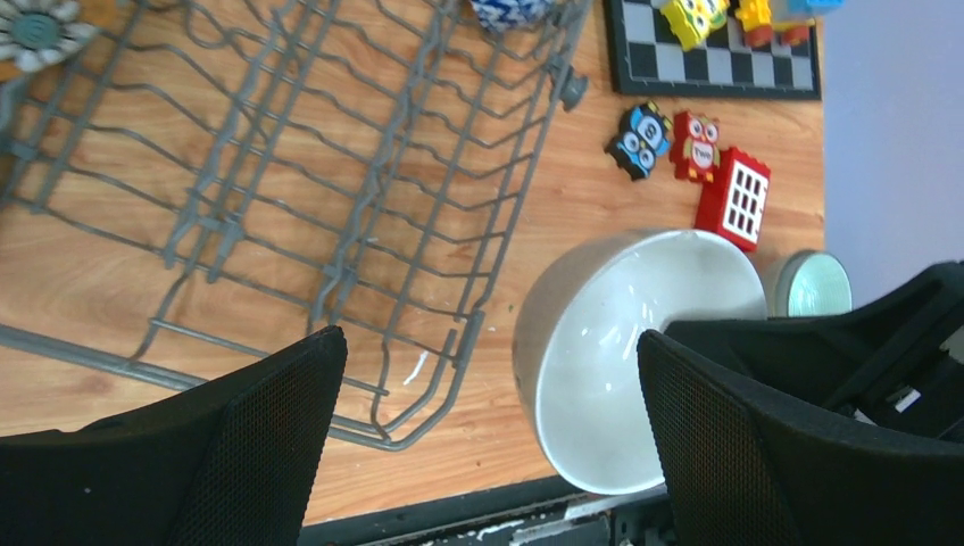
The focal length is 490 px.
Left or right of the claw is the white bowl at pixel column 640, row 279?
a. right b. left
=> a.
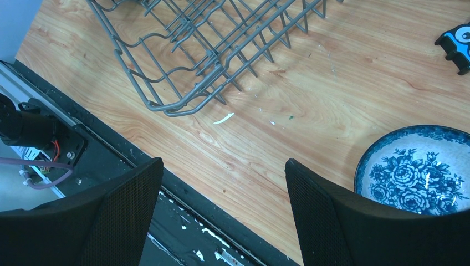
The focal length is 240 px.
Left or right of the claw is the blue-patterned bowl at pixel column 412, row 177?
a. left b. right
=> b.
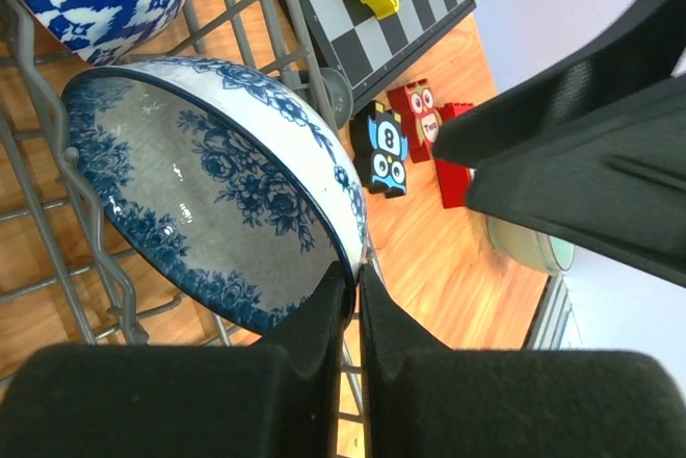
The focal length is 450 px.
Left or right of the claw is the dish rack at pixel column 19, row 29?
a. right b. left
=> b.
